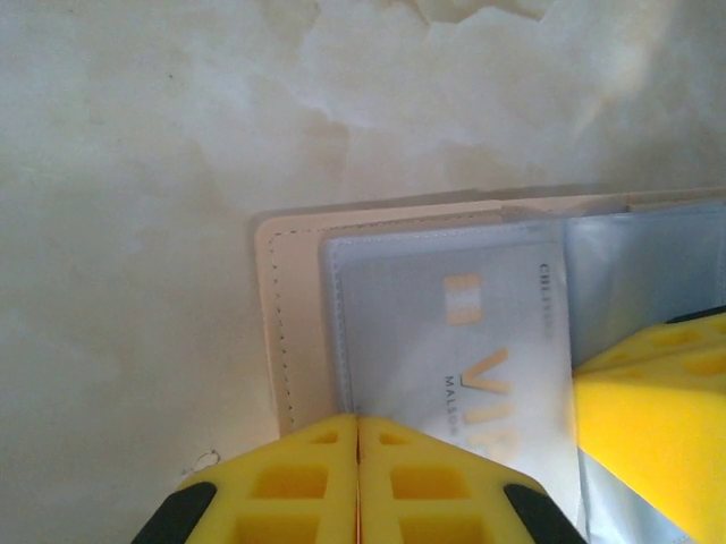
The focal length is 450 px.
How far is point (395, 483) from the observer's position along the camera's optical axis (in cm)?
7.0

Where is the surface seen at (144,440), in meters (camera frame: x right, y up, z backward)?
(-0.041, -0.032, -0.086)

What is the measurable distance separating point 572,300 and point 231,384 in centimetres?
8.5

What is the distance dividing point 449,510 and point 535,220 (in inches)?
2.86

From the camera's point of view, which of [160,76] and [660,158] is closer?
[160,76]

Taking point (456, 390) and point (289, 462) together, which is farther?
point (456, 390)

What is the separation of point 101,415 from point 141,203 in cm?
4.1

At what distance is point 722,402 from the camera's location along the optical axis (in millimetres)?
76

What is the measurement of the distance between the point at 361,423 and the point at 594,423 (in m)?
0.056

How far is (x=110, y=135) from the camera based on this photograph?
0.082 meters

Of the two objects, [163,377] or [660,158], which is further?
[660,158]

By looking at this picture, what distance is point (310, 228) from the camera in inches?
3.79

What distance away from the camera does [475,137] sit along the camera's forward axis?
11.1cm

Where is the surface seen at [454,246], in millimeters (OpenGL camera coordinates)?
(22, 7, -99)

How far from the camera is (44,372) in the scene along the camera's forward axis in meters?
0.079

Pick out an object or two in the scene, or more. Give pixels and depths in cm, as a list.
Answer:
- card holder [272,323]: 9.4 cm

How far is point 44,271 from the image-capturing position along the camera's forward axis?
0.079 meters

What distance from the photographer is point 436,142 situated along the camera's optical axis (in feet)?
0.349
